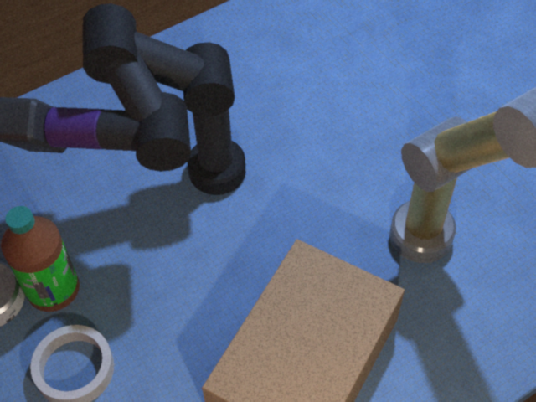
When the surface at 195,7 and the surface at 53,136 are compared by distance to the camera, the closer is the surface at 53,136.
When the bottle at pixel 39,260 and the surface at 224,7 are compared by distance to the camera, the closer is the bottle at pixel 39,260.
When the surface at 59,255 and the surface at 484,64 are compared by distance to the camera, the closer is the surface at 59,255.
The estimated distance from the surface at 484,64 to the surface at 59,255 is 71.1 cm.
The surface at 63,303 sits 107.5 cm from the camera.
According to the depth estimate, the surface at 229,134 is 111.2 cm from the camera.
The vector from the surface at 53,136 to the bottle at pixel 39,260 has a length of 14.5 cm.
